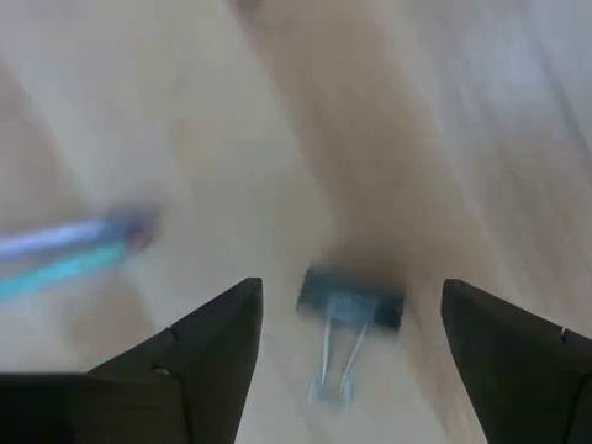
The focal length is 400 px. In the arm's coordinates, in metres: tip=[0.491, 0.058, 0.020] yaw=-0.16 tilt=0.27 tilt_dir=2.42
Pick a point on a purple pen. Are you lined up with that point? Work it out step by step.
Purple pen: pixel (32, 247)
Going straight down, the gripper lands at: (364, 260)
Error right in the image ≈ -0.135 m
Error up in the image ≈ -0.003 m
Image right, in the arm's axes = (cos(yaw), sin(yaw)) = (cos(-0.16), sin(-0.16)) = (0.987, -0.159)
Image up, in the arm's axes = (-sin(yaw), cos(yaw)) = (0.159, 0.987)
Move = error right × image right + error up × image up = -0.135 × (0.987, -0.159) + (-0.003) × (0.159, 0.987) = (-0.134, 0.019) m
Target = tip + move = (0.491, 0.058) + (-0.134, 0.019) = (0.357, 0.077) m
Distance to move = √((-0.134)² + 0.019²) = 0.135 m
Lined up (within 0.02 m)? 0.135 ≥ 0.02, so no
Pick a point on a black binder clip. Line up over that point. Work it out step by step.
Black binder clip: pixel (349, 302)
Going straight down, the gripper lands at: (364, 260)
Error right in the image ≈ -0.004 m
Error up in the image ≈ -0.014 m
Image right, in the arm's axes = (cos(yaw), sin(yaw)) = (cos(-0.16), sin(-0.16)) = (0.987, -0.159)
Image up, in the arm's axes = (-sin(yaw), cos(yaw)) = (0.159, 0.987)
Move = error right × image right + error up × image up = -0.004 × (0.987, -0.159) + (-0.014) × (0.159, 0.987) = (-0.006, -0.013) m
Target = tip + move = (0.491, 0.058) + (-0.006, -0.013) = (0.485, 0.045) m
Distance to move = √((-0.006)² + (-0.013)²) = 0.014 m
Lined up already (within 0.02 m)? 0.014 < 0.02, so yes
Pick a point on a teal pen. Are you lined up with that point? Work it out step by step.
Teal pen: pixel (17, 284)
Going straight down, the gripper lands at: (364, 260)
Error right in the image ≈ -0.147 m
Error up in the image ≈ -0.020 m
Image right, in the arm's axes = (cos(yaw), sin(yaw)) = (cos(-0.16), sin(-0.16)) = (0.987, -0.159)
Image up, in the arm's axes = (-sin(yaw), cos(yaw)) = (0.159, 0.987)
Move = error right × image right + error up × image up = -0.147 × (0.987, -0.159) + (-0.020) × (0.159, 0.987) = (-0.148, 0.004) m
Target = tip + move = (0.491, 0.058) + (-0.148, 0.004) = (0.343, 0.062) m
Distance to move = √((-0.148)² + 0.004²) = 0.148 m
Lined up (within 0.02 m)? 0.148 ≥ 0.02, so no
